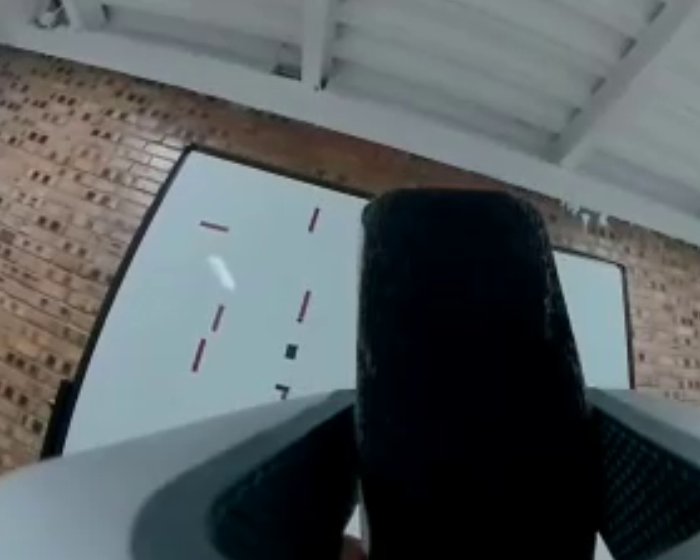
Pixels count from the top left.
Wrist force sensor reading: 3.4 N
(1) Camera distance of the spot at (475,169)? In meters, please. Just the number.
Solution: 1.85
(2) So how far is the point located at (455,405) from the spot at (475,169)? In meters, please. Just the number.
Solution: 1.97
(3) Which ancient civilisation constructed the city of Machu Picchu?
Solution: The Inca civilisation
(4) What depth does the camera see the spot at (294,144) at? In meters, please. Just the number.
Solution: 1.79
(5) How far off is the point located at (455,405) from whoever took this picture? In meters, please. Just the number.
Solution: 0.09
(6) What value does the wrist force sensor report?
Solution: 3.4 N
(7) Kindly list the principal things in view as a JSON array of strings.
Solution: ["whiteboard", "red strips", "small black marks", "brick wall", "white ceiling with beams", "large dark object", "gripper"]
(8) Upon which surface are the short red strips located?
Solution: The short red strips are on the whiteboard.
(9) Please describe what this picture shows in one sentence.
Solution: The picture shows a tilted, upward view of a whiteboard with red and black marks on a brick wall beneath a white ceiling, partly blocked by a large dark object in the foreground.
